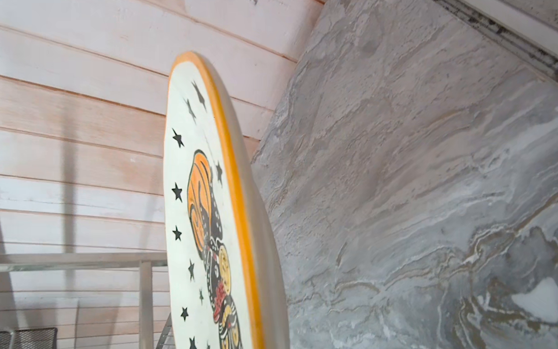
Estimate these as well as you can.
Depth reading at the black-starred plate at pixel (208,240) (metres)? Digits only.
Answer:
0.155
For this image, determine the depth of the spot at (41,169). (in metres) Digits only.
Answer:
0.419
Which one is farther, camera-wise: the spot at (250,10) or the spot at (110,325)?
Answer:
spot at (110,325)
